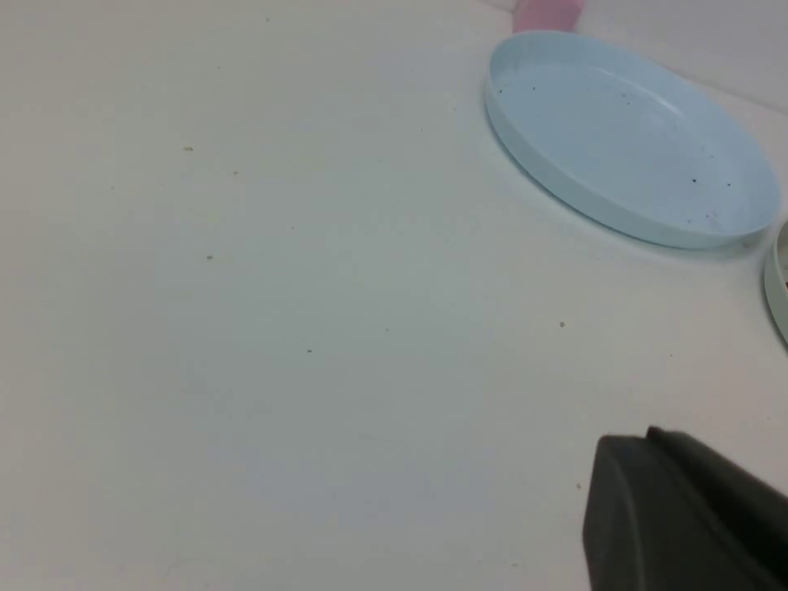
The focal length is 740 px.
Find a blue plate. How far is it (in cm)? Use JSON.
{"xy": [627, 140], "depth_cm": 45.5}
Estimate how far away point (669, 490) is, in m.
0.098
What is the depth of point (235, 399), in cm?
25.0
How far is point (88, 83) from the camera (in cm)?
33.9
